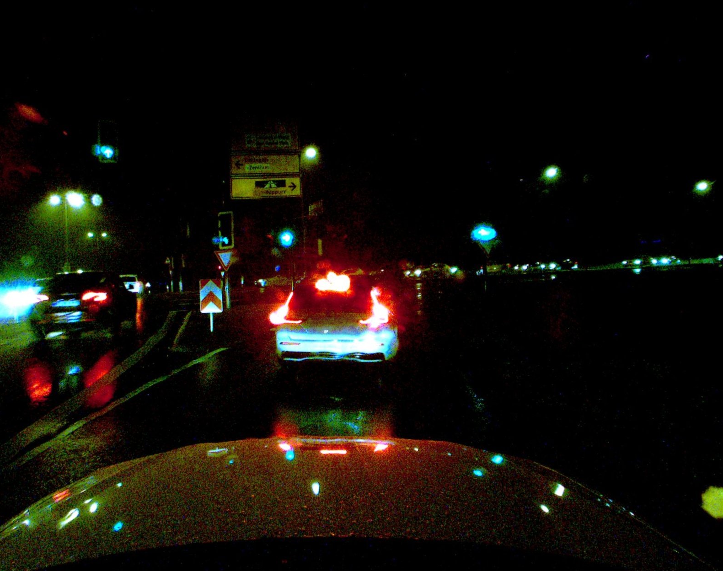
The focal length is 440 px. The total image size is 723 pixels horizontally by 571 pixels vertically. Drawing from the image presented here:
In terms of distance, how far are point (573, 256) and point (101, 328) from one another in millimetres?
86126

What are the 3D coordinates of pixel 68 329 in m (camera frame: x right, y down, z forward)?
(-6.28, 0.94, 8.91)

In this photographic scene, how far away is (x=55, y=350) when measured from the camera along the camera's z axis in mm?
8465

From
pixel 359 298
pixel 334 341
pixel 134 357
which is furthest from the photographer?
pixel 134 357

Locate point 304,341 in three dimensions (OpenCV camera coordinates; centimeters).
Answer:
(-80, 75, 608)

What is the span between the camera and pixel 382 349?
6.11 meters

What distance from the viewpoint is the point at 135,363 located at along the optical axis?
23.4 ft

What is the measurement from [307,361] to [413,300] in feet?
42.0

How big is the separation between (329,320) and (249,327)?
4.94 meters

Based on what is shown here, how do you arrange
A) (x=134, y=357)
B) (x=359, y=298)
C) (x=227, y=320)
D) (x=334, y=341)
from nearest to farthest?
(x=334, y=341), (x=359, y=298), (x=134, y=357), (x=227, y=320)

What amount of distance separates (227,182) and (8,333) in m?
8.22

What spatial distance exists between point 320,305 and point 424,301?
12511 mm

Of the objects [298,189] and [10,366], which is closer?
[10,366]

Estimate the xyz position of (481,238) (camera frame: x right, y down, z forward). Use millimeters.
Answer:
(5218, -2058, 20189)

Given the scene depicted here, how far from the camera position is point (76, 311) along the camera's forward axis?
29.7ft

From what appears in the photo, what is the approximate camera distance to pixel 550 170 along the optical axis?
140 feet

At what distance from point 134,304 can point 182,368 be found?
7285 millimetres

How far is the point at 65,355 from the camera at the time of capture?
767cm

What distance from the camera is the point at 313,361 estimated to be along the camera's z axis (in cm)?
605

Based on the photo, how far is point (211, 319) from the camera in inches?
484

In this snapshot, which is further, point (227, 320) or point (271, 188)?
point (271, 188)

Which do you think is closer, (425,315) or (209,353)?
(209,353)

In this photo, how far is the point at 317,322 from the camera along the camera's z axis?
608 cm
